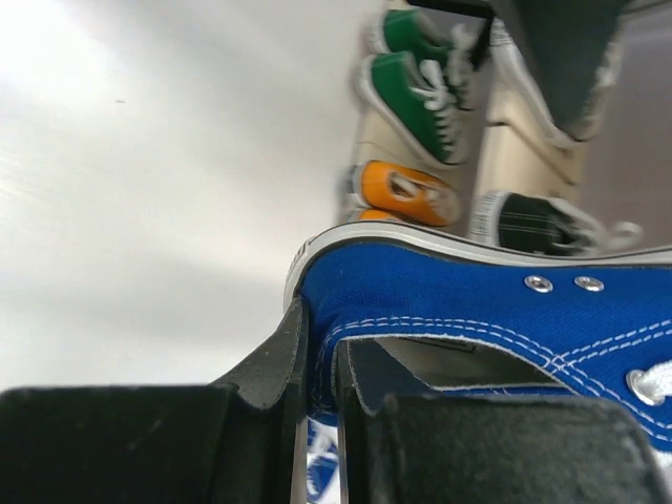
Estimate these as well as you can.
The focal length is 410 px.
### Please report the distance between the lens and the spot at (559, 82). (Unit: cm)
Roughly 17.6 cm

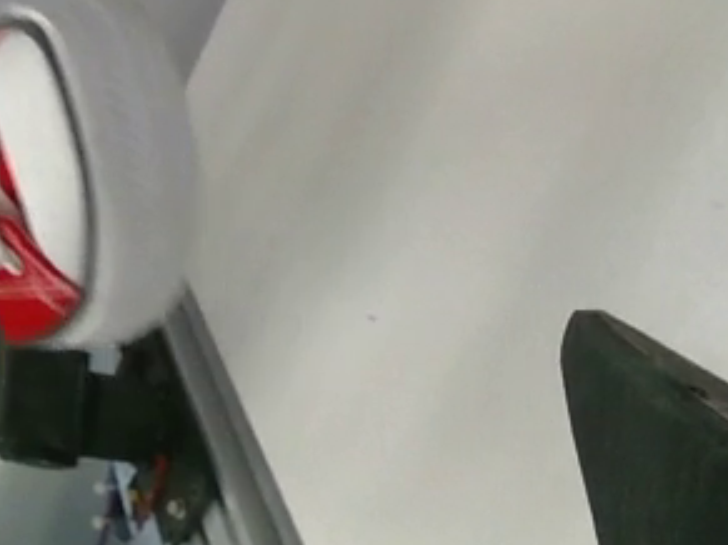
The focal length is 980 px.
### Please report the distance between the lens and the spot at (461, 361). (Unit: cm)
Roughly 50.1 cm

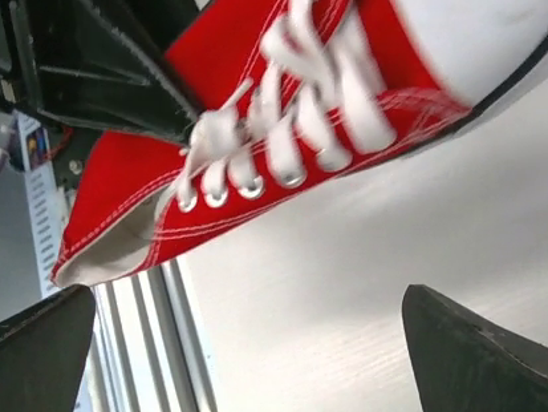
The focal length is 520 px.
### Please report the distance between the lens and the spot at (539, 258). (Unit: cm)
Roughly 32.7 cm

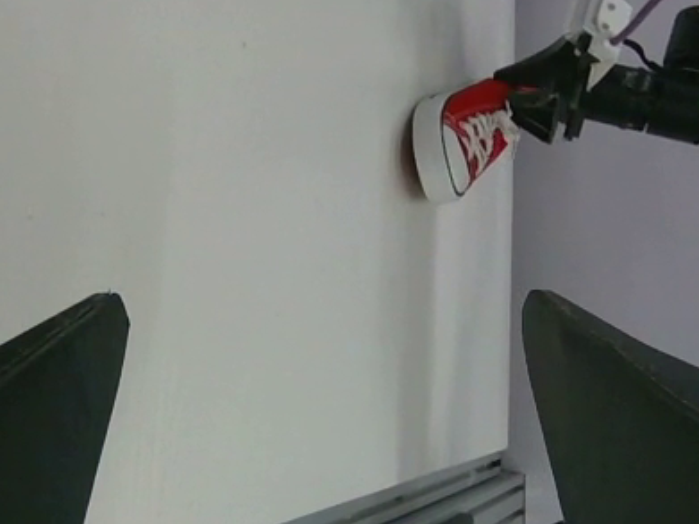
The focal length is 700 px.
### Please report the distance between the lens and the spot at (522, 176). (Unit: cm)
Roughly 96.9 cm

